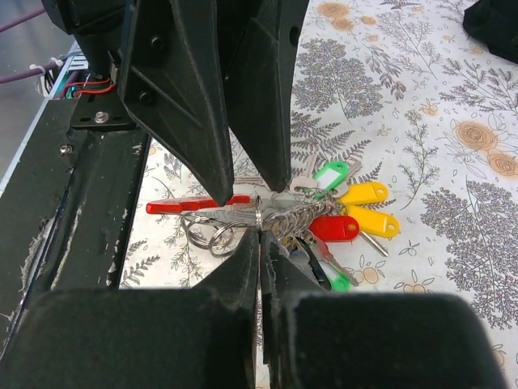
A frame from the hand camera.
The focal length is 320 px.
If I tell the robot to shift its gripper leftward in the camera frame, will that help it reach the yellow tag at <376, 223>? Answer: No.
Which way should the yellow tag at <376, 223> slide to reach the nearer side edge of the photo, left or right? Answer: Right.
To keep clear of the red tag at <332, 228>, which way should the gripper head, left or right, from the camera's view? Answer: Left.
